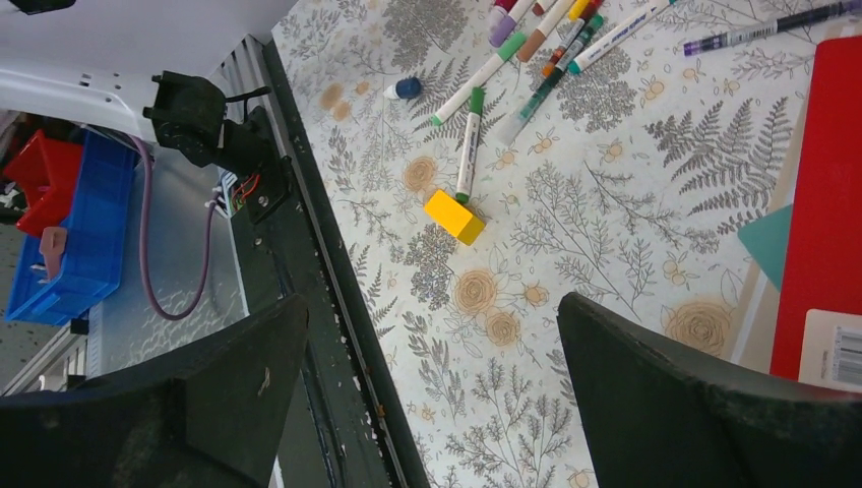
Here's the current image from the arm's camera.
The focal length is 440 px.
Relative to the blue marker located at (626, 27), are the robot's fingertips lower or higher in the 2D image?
The robot's fingertips are lower in the 2D image.

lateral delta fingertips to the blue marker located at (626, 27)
About 16.5 cm right.

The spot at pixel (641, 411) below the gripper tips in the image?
Yes.

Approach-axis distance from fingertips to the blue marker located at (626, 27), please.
Still 30.4 cm.

